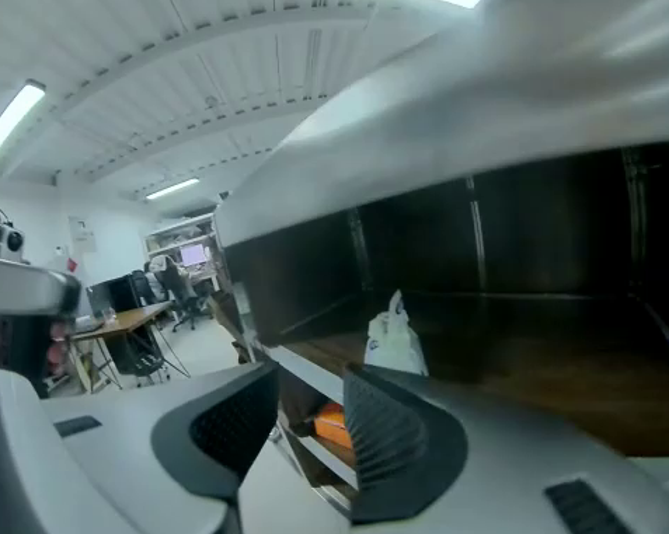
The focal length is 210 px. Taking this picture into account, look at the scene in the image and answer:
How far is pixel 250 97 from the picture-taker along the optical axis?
6.548 feet

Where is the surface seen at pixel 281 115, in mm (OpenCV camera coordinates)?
(-682, -2013, 2354)

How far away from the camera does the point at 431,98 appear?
8.6 cm

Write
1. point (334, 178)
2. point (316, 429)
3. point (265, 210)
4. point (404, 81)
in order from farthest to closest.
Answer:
point (316, 429)
point (265, 210)
point (334, 178)
point (404, 81)

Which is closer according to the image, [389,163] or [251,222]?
[389,163]

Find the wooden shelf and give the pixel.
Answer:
(543, 381)

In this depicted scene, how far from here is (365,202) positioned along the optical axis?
136 millimetres

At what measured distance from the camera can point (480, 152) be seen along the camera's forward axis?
0.266 ft

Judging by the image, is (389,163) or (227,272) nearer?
(389,163)

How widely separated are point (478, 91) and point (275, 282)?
47.4cm

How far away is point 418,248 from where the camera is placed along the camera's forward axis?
1.754 feet

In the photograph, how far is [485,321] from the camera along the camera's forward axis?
1.136 ft

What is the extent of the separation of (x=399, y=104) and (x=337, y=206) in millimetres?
80

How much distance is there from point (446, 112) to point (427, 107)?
0.011m

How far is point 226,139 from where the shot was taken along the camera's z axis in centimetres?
264.6

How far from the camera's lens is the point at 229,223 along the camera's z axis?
33.2 centimetres

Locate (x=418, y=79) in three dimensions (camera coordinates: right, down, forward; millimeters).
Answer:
(47, -99, 86)

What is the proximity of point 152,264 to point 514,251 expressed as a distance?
360.3 cm

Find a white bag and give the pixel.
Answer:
(396, 337)
